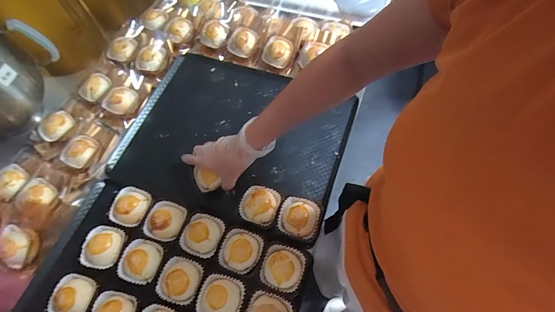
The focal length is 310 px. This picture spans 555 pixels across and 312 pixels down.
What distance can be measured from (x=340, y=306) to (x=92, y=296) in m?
0.857

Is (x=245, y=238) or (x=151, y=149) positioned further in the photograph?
(x=151, y=149)

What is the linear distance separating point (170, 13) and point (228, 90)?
1.089 ft

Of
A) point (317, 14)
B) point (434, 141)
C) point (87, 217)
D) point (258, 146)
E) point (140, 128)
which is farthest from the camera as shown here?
point (317, 14)

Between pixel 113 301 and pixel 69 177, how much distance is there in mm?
276

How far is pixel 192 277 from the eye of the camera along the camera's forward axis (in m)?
0.509

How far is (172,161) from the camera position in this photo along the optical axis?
25.04 inches

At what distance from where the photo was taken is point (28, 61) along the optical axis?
2.185 feet

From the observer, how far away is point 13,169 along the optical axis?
0.633m

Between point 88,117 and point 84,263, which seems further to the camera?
point 88,117

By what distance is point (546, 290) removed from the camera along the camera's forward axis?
154 mm

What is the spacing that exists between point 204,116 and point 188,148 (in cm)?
8.7

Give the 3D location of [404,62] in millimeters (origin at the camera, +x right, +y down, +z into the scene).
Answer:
(141, -104, 345)

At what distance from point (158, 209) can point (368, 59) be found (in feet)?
1.398

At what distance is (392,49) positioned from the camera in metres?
0.352

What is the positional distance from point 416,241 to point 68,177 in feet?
2.112

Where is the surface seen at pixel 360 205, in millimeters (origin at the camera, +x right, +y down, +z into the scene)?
(111, 66, 416)

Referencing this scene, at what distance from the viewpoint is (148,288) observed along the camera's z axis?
0.508 m

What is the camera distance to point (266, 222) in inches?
21.62

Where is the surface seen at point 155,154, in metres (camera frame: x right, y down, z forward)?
(-0.254, -0.004, 0.652)

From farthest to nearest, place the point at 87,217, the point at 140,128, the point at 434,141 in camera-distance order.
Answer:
the point at 140,128 → the point at 87,217 → the point at 434,141

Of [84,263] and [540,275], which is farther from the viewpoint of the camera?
[84,263]

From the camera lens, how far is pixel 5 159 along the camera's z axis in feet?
2.639
